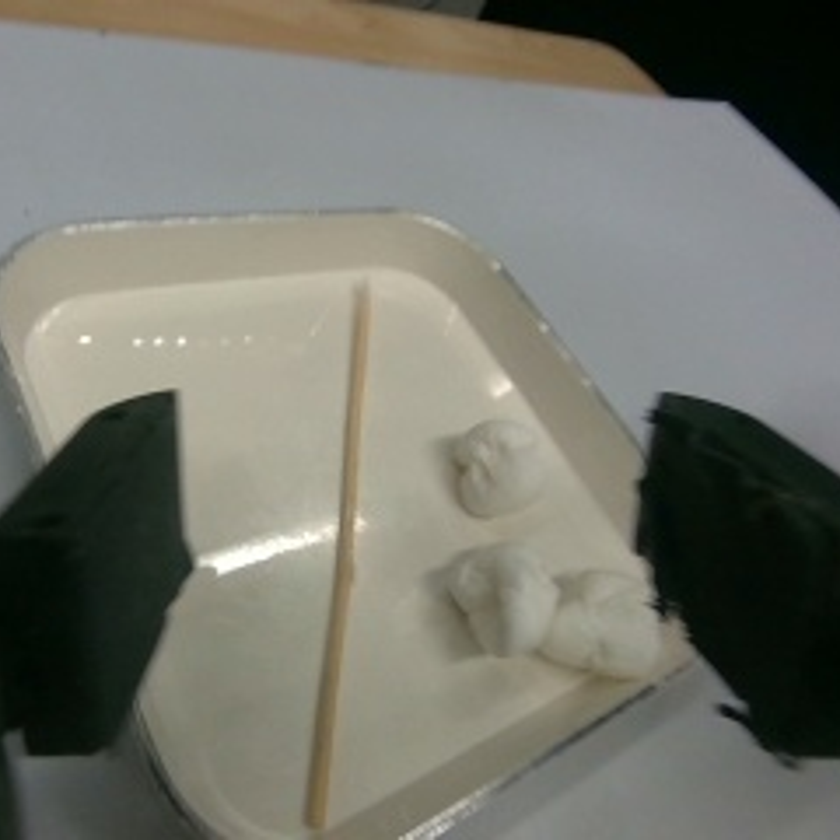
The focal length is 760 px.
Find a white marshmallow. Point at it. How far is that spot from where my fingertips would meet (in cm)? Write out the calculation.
Where the fingertips would meet: pixel (407, 471), depth ~ 11.4 cm
White marshmallow: pixel (495, 453), depth ~ 19.3 cm
Ahead = object depth - fingertip depth = 19.3 - 11.4 = 7.9 cm
Right of the fingertips ~ 2.9 cm
Down from the fingertips ~ 0.1 cm
Total distance = sqrt(ahead**2 + right**2 + down**2) = sqrt(7.9**2 + 2.9**2 + 0.1**2) = 8.4 cm
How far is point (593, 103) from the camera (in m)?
0.401
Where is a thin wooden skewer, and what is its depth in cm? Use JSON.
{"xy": [323, 726], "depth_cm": 15.0}
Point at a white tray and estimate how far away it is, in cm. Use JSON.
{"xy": [190, 306], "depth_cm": 20.3}
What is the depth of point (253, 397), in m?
0.193
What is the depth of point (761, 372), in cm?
29.6
